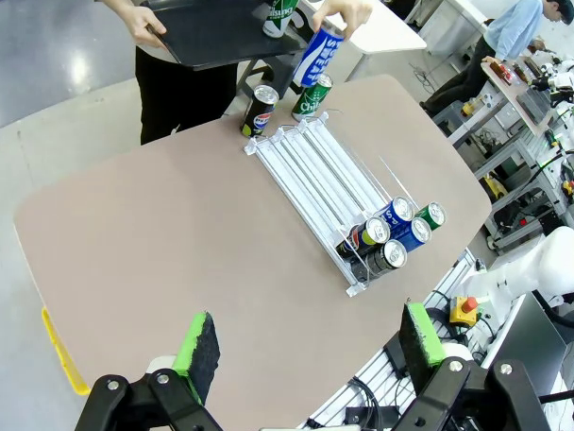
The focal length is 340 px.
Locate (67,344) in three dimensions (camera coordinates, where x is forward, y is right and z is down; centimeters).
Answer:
(43.2, -34.4, 20.1)

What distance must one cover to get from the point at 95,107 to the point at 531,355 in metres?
2.257

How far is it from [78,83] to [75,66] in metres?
0.164

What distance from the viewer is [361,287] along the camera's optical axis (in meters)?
0.654

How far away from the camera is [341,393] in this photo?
707 millimetres

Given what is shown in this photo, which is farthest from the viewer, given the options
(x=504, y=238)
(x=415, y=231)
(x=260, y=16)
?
(x=504, y=238)

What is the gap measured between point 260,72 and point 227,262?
1.597 meters

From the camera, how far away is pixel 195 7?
697 millimetres

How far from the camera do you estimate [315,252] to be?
67.4 centimetres

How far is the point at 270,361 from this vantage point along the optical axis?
0.548 meters

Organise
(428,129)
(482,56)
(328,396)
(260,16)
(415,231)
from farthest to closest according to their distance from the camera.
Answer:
(482,56) > (428,129) > (260,16) > (415,231) > (328,396)

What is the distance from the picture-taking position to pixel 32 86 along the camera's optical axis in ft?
4.821

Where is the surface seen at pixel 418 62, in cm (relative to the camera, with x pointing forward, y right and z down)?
(314.6, 137.4, -159.1)

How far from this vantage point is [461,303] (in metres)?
0.880

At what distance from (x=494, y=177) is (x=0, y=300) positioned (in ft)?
10.558

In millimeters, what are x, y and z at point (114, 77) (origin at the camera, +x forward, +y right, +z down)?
(1713, -1004, -813)

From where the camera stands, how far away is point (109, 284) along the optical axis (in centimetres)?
49.9

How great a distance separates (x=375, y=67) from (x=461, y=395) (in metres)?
3.045

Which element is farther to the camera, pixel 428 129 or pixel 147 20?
pixel 428 129

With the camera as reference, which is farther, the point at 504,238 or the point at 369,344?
the point at 504,238

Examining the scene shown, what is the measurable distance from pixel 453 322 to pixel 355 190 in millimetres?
515

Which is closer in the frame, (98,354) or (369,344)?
(98,354)

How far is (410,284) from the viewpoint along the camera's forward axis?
73.1 centimetres
